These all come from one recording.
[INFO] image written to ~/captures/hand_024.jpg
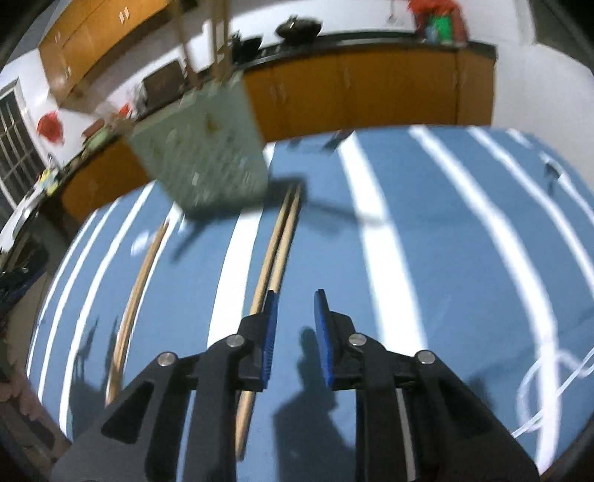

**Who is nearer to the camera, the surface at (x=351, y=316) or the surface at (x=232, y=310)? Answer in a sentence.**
Between the surface at (x=351, y=316) and the surface at (x=232, y=310), the lens is nearest to the surface at (x=351, y=316).

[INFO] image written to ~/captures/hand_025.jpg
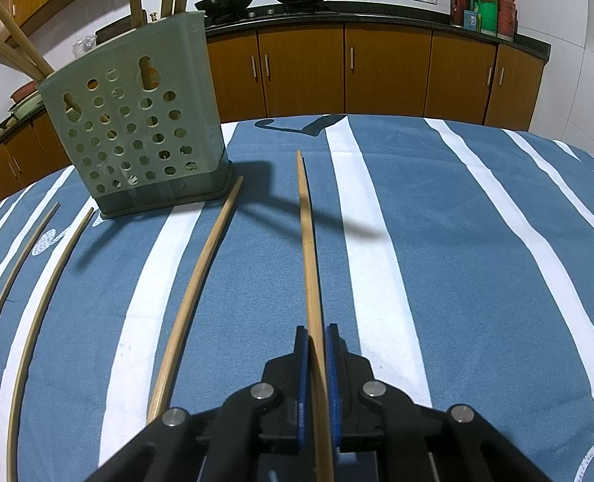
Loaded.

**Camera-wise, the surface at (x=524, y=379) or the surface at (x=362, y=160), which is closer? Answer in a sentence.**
Depth-wise, of the surface at (x=524, y=379) and the surface at (x=362, y=160), the nearer is the surface at (x=524, y=379).

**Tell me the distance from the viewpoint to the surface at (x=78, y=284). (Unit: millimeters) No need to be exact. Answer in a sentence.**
Relative to the camera, the surface at (x=78, y=284) sits at a depth of 170 mm.

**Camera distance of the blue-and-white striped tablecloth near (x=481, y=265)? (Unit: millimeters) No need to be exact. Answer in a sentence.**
The blue-and-white striped tablecloth near (x=481, y=265) is at a depth of 151 mm.

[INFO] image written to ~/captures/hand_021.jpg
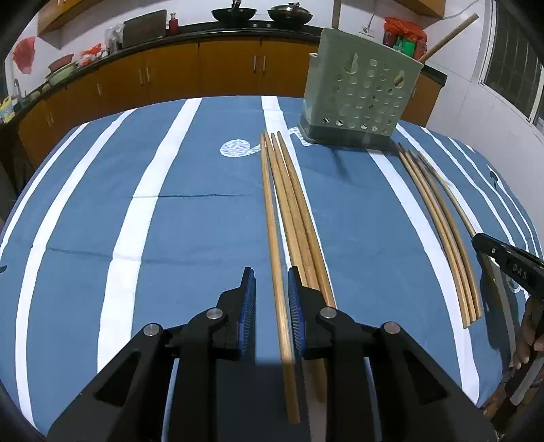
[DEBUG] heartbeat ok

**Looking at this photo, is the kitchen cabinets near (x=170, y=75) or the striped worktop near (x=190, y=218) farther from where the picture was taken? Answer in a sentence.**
Given the kitchen cabinets near (x=170, y=75) and the striped worktop near (x=190, y=218), the farther one from the lens is the kitchen cabinets.

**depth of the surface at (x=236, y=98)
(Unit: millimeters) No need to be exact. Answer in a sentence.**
From the lens, the surface at (x=236, y=98) is about 318 mm away.

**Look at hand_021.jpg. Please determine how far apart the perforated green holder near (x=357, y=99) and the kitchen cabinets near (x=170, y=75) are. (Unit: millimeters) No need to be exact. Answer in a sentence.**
A string stretched from the perforated green holder near (x=357, y=99) to the kitchen cabinets near (x=170, y=75) would measure 1359 mm.

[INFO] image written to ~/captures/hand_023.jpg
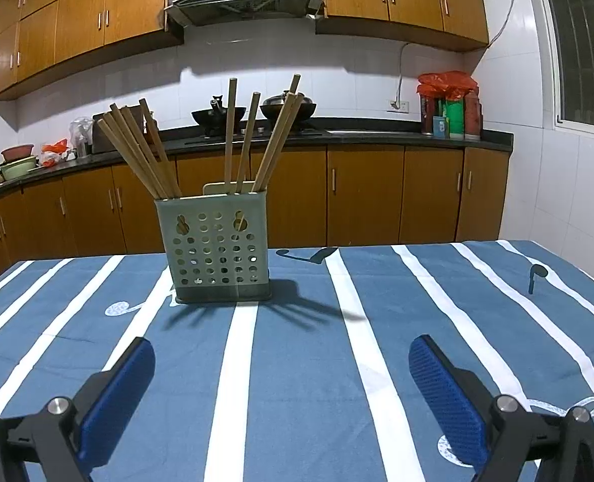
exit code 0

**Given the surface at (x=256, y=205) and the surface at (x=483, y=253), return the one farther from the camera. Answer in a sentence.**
Between the surface at (x=256, y=205) and the surface at (x=483, y=253), the one lying at greater depth is the surface at (x=483, y=253).

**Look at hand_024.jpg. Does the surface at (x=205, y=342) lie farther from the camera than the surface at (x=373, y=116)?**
No.

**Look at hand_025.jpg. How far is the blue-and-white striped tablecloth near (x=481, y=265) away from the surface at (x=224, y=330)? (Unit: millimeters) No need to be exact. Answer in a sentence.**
The Euclidean distance from the blue-and-white striped tablecloth near (x=481, y=265) to the surface at (x=224, y=330) measures 156 mm.

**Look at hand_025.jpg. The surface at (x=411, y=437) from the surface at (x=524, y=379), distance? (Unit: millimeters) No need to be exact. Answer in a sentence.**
In the real scene, the surface at (x=411, y=437) and the surface at (x=524, y=379) are separated by 100 mm, point to point.

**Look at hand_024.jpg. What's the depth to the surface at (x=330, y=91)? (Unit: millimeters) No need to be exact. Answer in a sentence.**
The range from the camera to the surface at (x=330, y=91) is 1117 mm.

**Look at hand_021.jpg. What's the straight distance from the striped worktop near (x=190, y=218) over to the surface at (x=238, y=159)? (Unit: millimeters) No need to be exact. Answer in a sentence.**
The real-world distance between the striped worktop near (x=190, y=218) and the surface at (x=238, y=159) is approximately 84 mm.

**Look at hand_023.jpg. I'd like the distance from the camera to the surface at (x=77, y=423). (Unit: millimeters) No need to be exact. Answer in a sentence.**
Measured from the camera, the surface at (x=77, y=423) is 55 mm away.

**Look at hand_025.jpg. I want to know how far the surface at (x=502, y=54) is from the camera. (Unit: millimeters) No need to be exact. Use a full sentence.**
The camera's distance to the surface at (x=502, y=54) comes out to 957 mm.

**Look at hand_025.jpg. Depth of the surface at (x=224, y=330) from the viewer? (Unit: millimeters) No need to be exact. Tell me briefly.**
The surface at (x=224, y=330) sits 137 mm from the camera.

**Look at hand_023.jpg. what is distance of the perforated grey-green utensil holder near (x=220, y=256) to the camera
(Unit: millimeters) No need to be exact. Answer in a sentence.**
The camera is separated from the perforated grey-green utensil holder near (x=220, y=256) by 373 mm.

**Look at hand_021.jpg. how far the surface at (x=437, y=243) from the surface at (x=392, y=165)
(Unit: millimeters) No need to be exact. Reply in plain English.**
Straight-line distance, the surface at (x=437, y=243) to the surface at (x=392, y=165): 121 mm.

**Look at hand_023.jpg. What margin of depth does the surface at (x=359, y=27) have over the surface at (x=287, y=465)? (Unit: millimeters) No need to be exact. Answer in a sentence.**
Relative to the surface at (x=287, y=465), the surface at (x=359, y=27) is further back by 1405 mm.

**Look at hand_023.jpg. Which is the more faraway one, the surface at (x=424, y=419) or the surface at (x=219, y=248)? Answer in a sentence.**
Of the surface at (x=424, y=419) and the surface at (x=219, y=248), the camera is farther from the surface at (x=219, y=248).

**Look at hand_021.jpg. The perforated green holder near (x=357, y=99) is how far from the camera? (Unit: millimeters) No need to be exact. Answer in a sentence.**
The perforated green holder near (x=357, y=99) has a depth from the camera of 198 mm.

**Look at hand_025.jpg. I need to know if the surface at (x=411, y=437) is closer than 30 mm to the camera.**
No.

